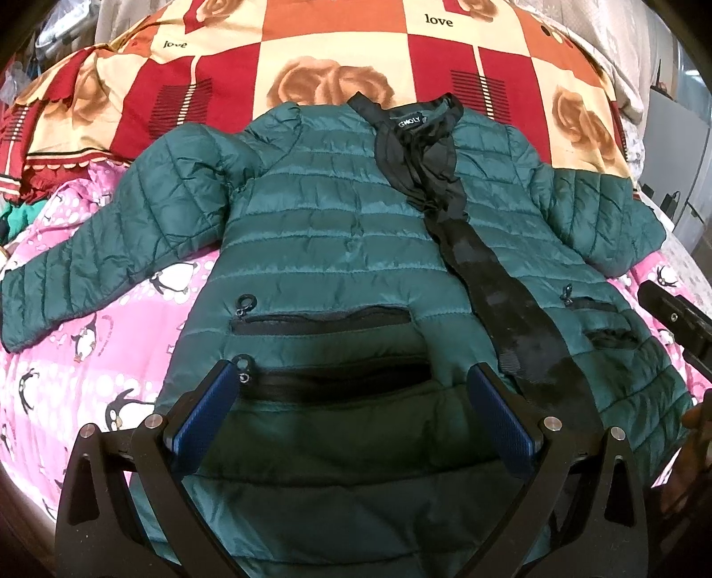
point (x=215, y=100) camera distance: 14in
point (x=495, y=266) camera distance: 9in
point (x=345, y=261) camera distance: 8in
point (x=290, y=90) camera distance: 14in
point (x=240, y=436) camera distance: 4in
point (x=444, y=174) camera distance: 13in
